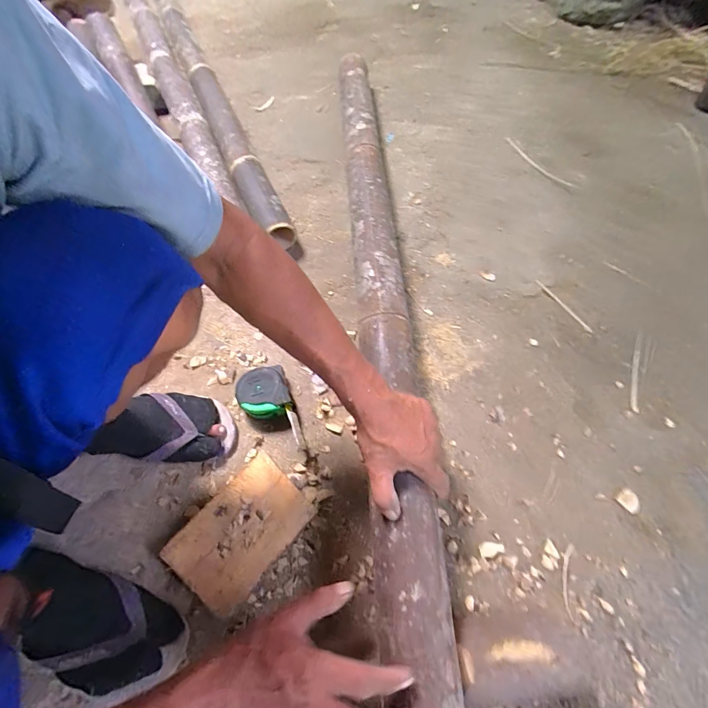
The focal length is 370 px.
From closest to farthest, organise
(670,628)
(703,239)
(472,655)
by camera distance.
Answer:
1. (472,655)
2. (670,628)
3. (703,239)

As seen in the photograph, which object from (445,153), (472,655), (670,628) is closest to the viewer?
(472,655)

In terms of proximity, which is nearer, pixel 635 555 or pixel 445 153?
pixel 635 555

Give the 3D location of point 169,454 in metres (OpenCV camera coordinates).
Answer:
(-0.260, 0.143, 0.518)

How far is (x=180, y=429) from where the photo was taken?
1.728 feet

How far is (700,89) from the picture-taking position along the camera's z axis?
952 millimetres

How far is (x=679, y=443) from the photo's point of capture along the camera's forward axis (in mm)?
548

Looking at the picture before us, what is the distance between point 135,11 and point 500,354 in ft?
4.558

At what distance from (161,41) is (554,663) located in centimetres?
152.9

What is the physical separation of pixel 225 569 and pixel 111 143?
443 millimetres

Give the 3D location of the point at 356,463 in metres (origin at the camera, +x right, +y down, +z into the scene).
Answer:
(0.003, 0.160, 0.538)

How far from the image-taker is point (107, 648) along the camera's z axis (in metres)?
0.400

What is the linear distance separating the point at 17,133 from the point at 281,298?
214mm

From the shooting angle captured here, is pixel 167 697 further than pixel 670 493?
No

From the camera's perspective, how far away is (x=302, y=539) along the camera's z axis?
0.494 m

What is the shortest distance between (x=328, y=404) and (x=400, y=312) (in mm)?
181

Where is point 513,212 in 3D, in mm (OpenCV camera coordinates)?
(333, -297, 768)

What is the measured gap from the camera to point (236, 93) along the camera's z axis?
3.136 feet

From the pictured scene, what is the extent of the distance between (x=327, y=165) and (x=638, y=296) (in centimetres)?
68.0

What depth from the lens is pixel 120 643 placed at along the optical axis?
1.326ft

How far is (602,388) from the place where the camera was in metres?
0.594

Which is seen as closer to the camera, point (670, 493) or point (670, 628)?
point (670, 628)

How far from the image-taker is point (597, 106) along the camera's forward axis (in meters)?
0.895
